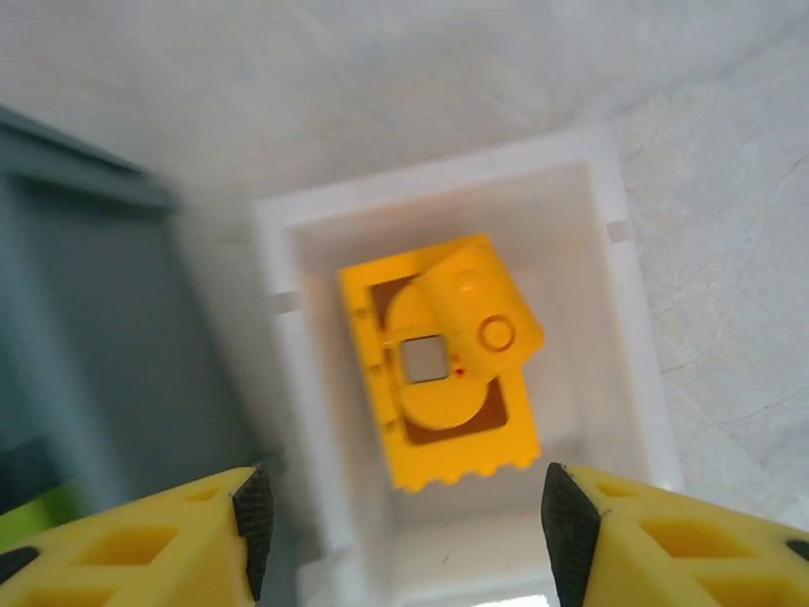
By how much should the gripper move forward to bring its tips level with the white tray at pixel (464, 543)? Measure in centimeters. Reply in plain English. The along-axis distance from the fingertips to the white tray works out to 9 cm.
Need the vertical delta between the gripper's pointing axis and the white tray in tool coordinates. Measure in centimeters. Reply in plain English. Aligning the fingers with the white tray, as seen in the wrist camera, takes a vertical move of 13 cm down.
Give me the side offset to the white tray, measured from the fingertips. Measure in centimeters. Reply in plain English. Centering the tool tip on the white tray calls for a sideways translation of 3 cm to the right.
